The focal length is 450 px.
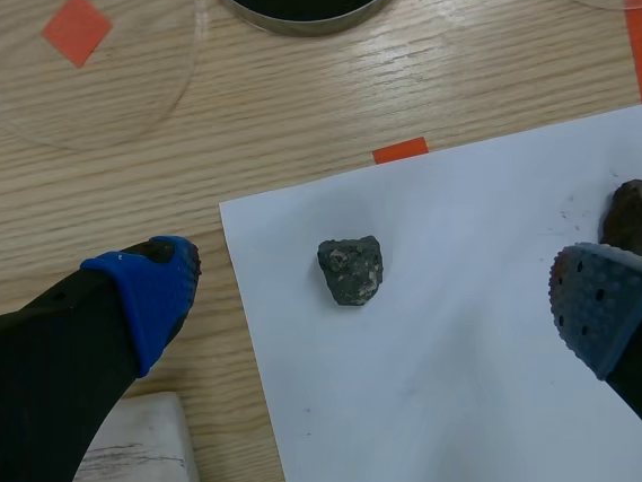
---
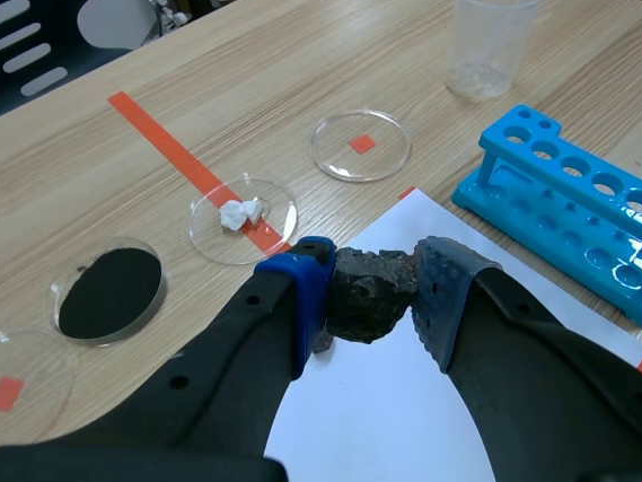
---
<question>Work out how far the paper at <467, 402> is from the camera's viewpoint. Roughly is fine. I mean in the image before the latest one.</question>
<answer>~17 cm.</answer>
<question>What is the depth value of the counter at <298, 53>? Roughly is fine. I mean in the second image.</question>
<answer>~51 cm.</answer>
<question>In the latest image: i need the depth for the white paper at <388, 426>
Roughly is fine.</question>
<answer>~27 cm.</answer>
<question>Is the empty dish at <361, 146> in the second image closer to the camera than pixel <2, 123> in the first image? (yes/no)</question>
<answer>No.</answer>
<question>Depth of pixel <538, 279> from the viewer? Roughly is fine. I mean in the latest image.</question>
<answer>~32 cm.</answer>
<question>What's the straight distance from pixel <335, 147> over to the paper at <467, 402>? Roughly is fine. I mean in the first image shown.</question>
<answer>~11 cm.</answer>
